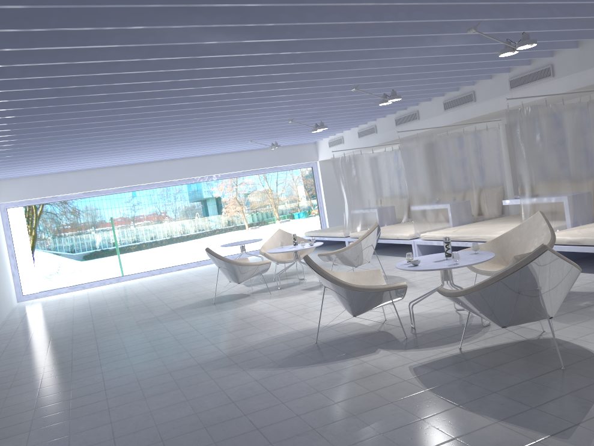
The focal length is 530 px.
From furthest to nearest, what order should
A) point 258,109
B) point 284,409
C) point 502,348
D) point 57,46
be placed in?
point 258,109, point 502,348, point 57,46, point 284,409

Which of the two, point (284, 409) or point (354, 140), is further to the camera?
point (354, 140)

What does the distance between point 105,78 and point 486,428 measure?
12.9 ft

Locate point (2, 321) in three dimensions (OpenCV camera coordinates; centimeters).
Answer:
(-470, 157, 851)

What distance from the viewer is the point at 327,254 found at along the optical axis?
692cm

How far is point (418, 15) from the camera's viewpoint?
411 centimetres

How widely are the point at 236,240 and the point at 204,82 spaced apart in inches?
357

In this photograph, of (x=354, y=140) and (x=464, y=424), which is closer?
(x=464, y=424)

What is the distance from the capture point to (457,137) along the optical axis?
8493mm

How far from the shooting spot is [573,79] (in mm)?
6343

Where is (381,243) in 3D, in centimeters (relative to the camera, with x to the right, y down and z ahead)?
(166, 41, 1042)

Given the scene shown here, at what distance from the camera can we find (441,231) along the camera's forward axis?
25.8 ft

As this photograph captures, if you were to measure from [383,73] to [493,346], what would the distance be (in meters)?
3.44

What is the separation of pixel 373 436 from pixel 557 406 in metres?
0.96

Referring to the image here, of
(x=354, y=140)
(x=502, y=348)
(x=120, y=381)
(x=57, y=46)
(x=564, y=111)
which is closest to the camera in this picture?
(x=57, y=46)

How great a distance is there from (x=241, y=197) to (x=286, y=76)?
8724 mm

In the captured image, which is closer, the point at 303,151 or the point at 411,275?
the point at 411,275

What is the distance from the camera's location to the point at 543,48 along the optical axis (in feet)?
19.8

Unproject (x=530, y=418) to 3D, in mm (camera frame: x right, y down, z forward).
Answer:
(1157, 970, 2640)

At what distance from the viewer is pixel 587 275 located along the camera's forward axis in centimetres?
543

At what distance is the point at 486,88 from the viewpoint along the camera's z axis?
765 centimetres

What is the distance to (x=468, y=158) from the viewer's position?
28.1 ft

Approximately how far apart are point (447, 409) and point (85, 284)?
978cm
